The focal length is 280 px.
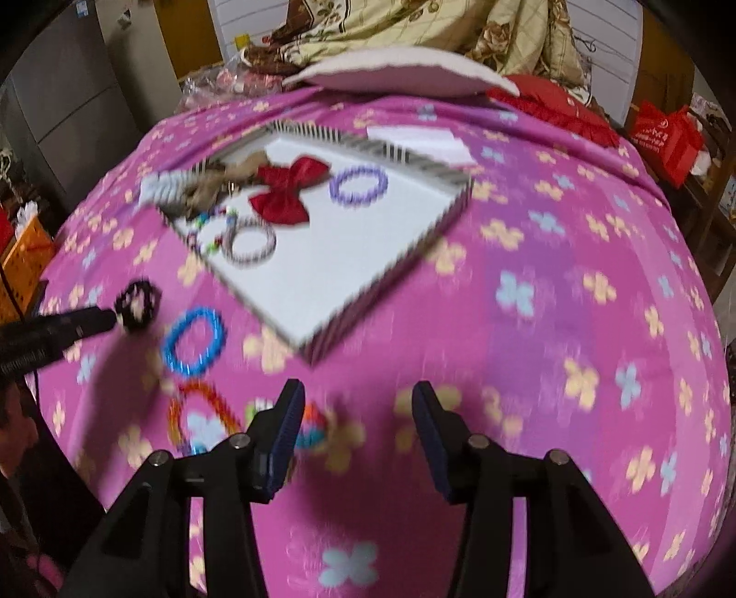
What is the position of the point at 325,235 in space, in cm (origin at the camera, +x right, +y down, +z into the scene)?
(-2.7, -7.4, 25.2)

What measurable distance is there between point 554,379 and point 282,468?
191 mm

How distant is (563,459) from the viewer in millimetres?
60

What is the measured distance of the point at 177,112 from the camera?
2.371 feet

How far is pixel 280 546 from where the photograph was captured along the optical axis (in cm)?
12.9

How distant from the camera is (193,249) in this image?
0.858 ft

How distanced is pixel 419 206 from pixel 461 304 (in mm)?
117

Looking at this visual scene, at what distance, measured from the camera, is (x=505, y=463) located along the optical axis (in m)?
0.063

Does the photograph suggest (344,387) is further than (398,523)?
Yes

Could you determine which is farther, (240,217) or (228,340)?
(240,217)

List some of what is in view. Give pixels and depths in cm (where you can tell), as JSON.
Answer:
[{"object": "pink pillow", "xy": [400, 69]}, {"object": "orange bracelet", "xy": [203, 405]}, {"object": "purple bead bracelet", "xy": [359, 184]}, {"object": "black scrunchie", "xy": [137, 301], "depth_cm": 24.2}, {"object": "woven hair tie", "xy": [253, 244]}, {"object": "striped-rim white tray", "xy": [350, 318], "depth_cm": 18.8}]

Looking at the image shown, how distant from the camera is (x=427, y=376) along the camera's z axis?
7.08 inches

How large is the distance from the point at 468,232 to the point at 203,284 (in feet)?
0.848

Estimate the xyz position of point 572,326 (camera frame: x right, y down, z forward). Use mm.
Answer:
(181, 10, 184)

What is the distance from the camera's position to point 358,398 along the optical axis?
6.97 inches

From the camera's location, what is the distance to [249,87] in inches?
26.08

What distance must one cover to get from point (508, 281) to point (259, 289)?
21.2 centimetres

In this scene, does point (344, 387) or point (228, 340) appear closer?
point (344, 387)
